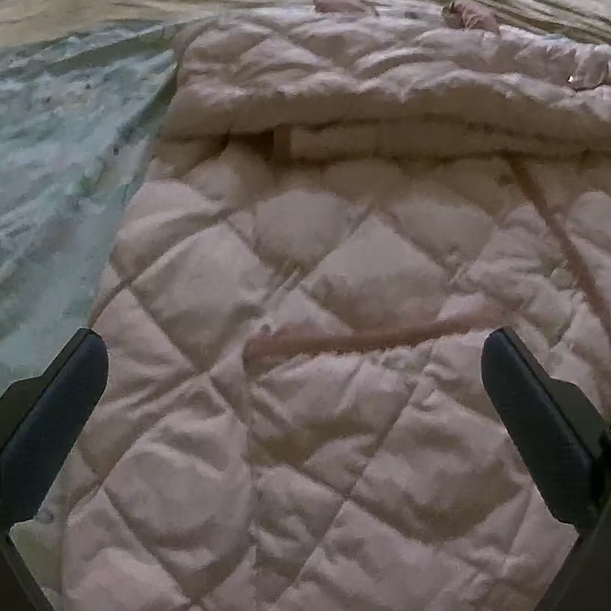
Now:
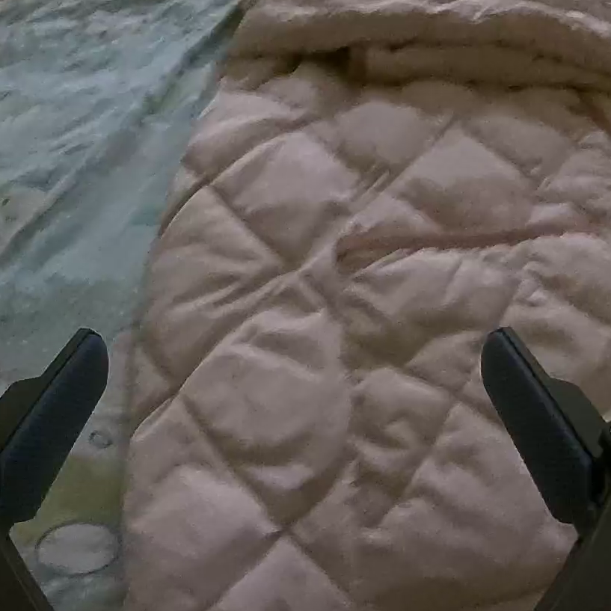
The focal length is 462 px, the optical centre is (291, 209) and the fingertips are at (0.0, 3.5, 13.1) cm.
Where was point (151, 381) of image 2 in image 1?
[81, 471]
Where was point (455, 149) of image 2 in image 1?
[369, 241]
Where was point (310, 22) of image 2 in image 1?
[235, 105]
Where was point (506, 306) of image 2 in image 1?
[401, 409]
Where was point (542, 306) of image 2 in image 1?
[436, 410]
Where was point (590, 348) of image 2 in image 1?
[482, 450]
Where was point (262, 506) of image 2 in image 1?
[175, 581]
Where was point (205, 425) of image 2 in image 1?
[124, 513]
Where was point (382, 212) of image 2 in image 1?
[290, 313]
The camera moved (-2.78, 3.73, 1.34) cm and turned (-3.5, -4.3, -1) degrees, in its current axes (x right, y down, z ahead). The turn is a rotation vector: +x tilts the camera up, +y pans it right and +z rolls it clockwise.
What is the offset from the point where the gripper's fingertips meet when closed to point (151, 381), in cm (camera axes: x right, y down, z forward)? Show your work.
Match in image 1: (81, 471)
Lens distortion: too large to triangulate
Estimated depth ≈ 16.4 cm
Right of the camera ≈ -5.4 cm
Down from the camera ≈ 6.7 cm
Offset = (right, down, depth) - fingertips = (-5.4, 6.7, 16.4) - (0.0, 3.5, 13.1) = (-5.4, 3.2, 3.3) cm
Between the fingers? no
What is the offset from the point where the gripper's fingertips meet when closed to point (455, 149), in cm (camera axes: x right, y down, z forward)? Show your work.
Match in image 1: (369, 241)
Lens distortion: small
Without the rotation = (369, 241) rotated by (3.5, 4.3, 1) degrees = (405, 215)
Disparity in y = 215 - 149 = 66 px
Pixels from centre = 215 - 209 = 6 px
Depth = (focal length × move down - pixels from centre × move ahead) / disparity = (462 × 3.73 - 6 × 1.34) / 66 = (1723.26 - 8.04) / 66 = 1715.22 / 66 = 26.0 cm
Right of the camera ≈ 9.6 cm
Down from the camera ≈ -3.5 cm
Offset = (right, down, depth) - fingertips = (9.6, -3.5, 26.0) - (0.0, 3.5, 13.1) = (9.6, -7.0, 12.9) cm
Between the fingers? no
